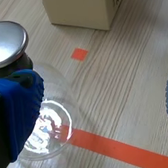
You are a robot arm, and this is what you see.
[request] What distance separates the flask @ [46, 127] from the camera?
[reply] 13.7 inches.
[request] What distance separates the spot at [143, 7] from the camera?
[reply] 17.0 inches.
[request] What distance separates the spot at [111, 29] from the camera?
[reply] 16.4 inches.
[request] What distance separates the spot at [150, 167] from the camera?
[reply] 12.0 inches.
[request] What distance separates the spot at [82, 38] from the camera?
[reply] 16.4 inches.
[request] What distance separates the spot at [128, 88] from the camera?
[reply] 14.2 inches.
